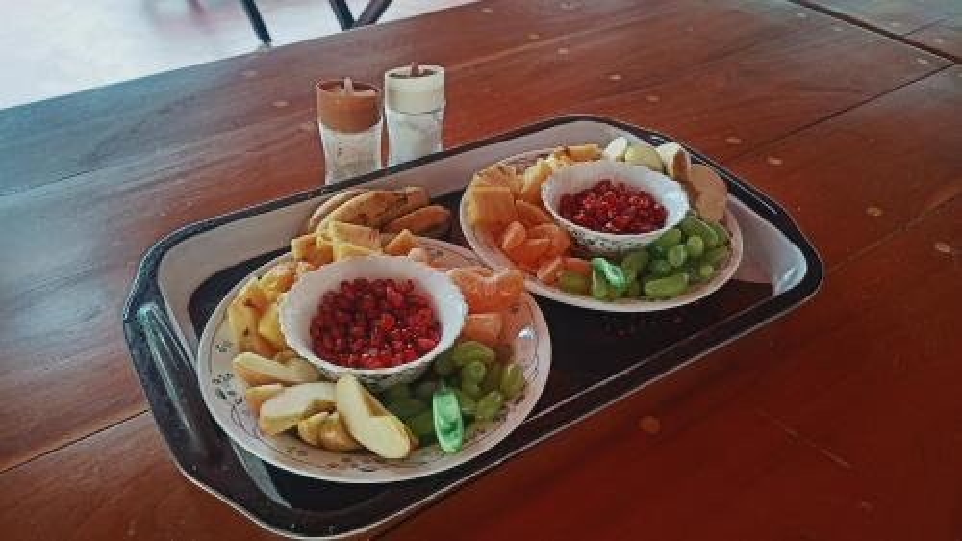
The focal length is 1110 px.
* **width across the plate of food at (x=374, y=357):** 0.235 meters
* **width across the salt shaker at (x=349, y=128):** 0.052 meters
* **width across the white ceramic plate at (x=366, y=463):** 0.216 meters
* **width across the bowl with pomegranate seeds at (x=374, y=318):** 0.127 meters
